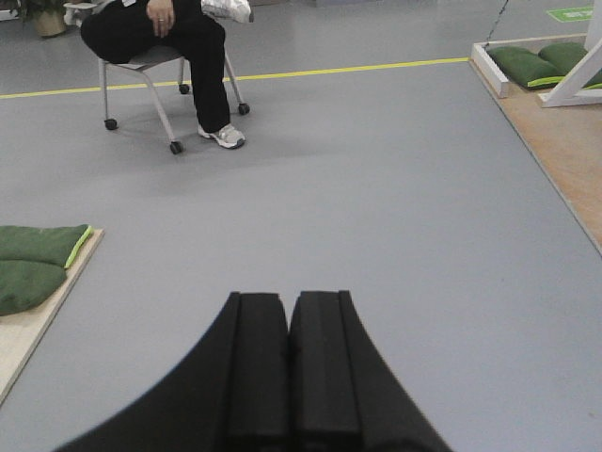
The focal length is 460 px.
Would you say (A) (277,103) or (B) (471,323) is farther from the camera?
(A) (277,103)

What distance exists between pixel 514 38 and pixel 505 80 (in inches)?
36.90

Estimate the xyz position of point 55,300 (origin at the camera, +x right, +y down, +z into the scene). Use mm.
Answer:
(-708, 282, 1403)

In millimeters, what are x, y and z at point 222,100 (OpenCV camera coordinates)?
(-302, -466, 2042)

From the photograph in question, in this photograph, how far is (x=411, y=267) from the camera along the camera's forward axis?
1365 mm

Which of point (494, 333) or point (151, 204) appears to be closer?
point (494, 333)

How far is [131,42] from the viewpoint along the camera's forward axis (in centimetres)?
179.1

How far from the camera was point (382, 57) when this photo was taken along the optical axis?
109.27 inches

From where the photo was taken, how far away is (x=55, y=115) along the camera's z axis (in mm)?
2650

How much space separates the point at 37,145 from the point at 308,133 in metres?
1.38

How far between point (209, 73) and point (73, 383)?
1275 mm

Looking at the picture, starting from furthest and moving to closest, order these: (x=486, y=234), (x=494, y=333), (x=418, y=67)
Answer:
(x=418, y=67)
(x=486, y=234)
(x=494, y=333)

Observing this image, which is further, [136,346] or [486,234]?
[486,234]

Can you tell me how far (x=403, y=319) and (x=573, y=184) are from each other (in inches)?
32.72

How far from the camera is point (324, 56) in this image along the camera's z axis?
9.603 ft

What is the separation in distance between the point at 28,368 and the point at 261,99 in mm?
1701

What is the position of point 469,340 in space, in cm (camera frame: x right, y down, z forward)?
(43.5, 32.6, 114.2)

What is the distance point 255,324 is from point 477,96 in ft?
7.63

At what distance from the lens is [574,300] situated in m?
1.20

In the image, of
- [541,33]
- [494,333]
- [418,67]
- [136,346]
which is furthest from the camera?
[541,33]

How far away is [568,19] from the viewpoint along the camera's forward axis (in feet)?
9.72

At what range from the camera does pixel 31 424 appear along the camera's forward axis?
3.605ft

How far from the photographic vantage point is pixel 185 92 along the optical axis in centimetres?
268.9
